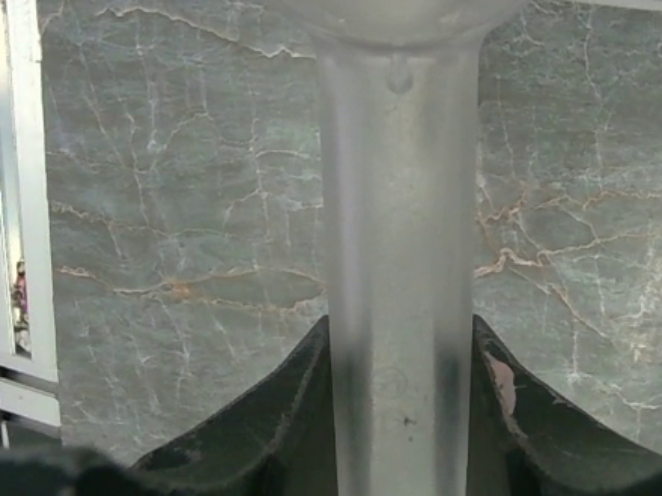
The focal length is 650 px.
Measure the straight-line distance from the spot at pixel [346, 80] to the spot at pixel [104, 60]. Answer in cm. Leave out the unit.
14.2

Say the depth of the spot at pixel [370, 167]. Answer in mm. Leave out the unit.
108

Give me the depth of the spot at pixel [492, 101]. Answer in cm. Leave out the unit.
18.8

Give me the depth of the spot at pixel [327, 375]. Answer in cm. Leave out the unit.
11.0

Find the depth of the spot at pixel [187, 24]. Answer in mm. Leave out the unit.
205

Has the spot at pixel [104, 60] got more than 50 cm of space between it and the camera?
no

